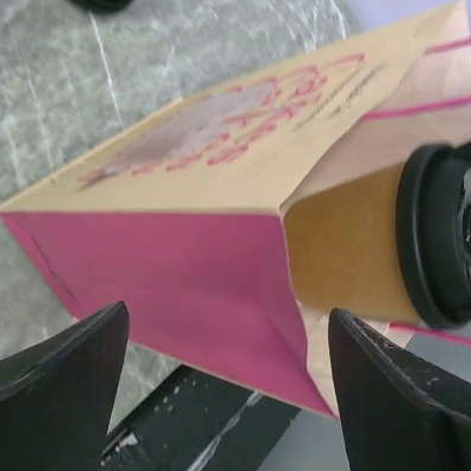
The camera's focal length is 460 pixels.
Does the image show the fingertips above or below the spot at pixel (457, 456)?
In the image, the fingertips are above the spot at pixel (457, 456).
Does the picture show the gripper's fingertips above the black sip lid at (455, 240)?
No.
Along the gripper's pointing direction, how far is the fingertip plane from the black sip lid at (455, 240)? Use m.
0.045 m along the approach axis.
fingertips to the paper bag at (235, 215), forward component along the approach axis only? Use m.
0.034 m more.
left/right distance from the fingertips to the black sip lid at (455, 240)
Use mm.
Maybe 90 mm right.
